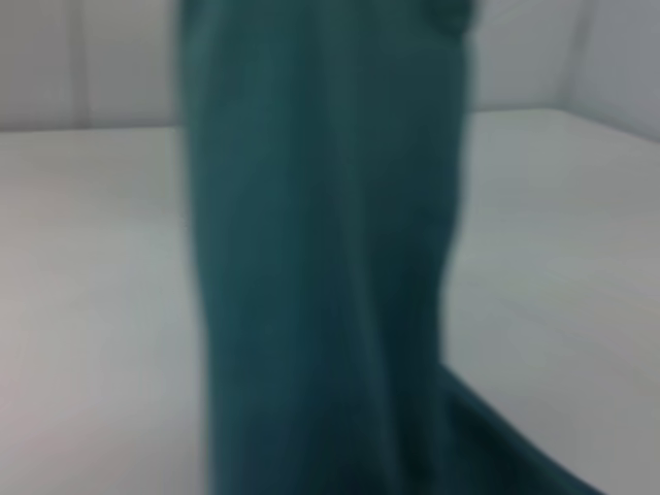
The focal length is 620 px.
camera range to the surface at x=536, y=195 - 626 mm.
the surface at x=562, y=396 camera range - 337 mm.
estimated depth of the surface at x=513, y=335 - 389 mm.
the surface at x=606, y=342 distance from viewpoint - 391 mm.
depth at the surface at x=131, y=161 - 581 mm.
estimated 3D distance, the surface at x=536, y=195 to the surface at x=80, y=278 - 434 mm.
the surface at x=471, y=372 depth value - 347 mm.
